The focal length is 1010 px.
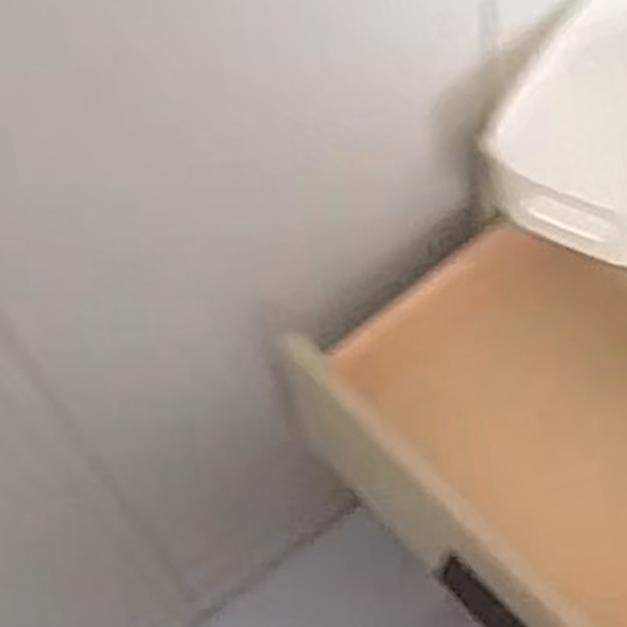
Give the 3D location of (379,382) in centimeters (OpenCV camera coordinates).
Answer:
(4.8, 4.9, 70.9)

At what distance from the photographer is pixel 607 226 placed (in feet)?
2.112

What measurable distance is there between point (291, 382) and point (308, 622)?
0.562 meters

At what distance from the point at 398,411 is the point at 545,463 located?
11.1cm

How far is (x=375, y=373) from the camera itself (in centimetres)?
71.1

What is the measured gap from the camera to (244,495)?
1042mm

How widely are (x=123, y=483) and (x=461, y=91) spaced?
1.354ft

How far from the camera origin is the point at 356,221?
0.756 metres

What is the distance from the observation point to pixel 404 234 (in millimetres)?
775

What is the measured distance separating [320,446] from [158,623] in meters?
0.408

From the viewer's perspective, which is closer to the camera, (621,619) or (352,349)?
(621,619)

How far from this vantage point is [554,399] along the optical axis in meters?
0.711

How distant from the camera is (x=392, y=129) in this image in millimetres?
713

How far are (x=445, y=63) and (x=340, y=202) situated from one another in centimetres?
12.4

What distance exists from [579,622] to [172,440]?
35.8 cm

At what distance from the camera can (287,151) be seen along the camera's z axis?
2.333ft

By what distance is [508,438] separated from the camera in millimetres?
701

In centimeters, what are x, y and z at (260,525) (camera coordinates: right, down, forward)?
(-5.6, 23.3, 110.0)

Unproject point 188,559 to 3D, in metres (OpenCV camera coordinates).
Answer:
(-0.124, 0.249, 1.015)
